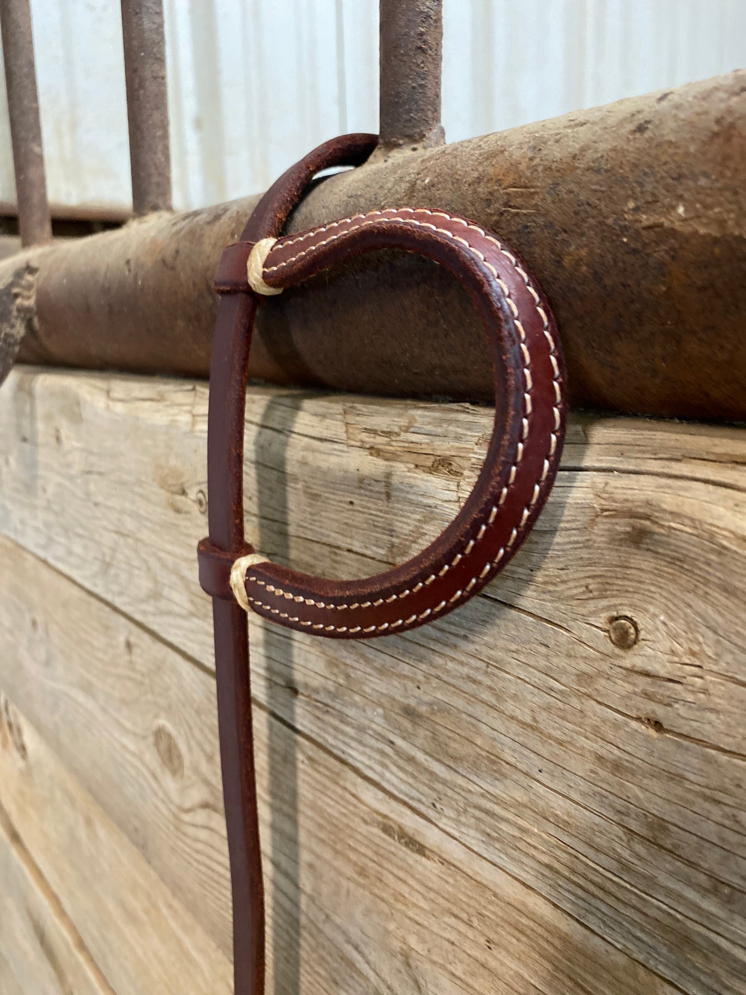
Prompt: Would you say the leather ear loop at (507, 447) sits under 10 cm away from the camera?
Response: No.

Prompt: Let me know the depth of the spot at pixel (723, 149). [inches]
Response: ~7.5 in.

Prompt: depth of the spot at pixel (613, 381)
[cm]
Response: ~22.5 cm.

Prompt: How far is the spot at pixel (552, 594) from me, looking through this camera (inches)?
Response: ~9.4 in.

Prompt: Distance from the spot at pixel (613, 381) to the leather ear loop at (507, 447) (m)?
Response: ~0.032 m.

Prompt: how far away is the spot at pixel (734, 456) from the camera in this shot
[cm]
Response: ~20.6 cm.

